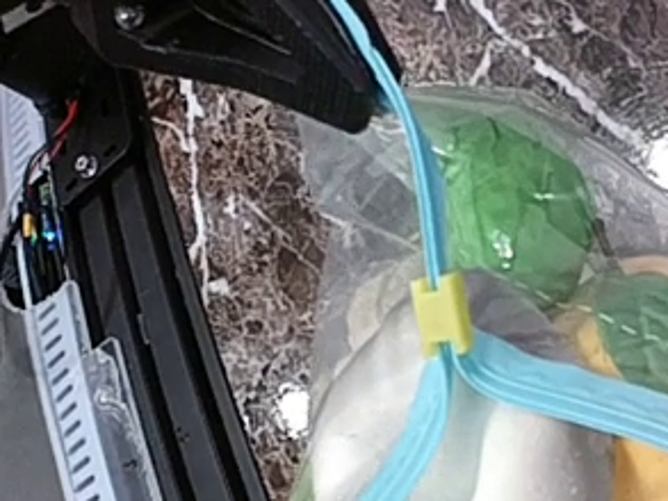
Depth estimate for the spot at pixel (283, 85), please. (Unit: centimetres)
15.6 cm
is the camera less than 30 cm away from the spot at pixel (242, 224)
no
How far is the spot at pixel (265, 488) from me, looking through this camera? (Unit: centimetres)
33.2 cm
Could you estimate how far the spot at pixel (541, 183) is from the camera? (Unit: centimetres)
16.5 cm
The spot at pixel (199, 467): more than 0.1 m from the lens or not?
yes
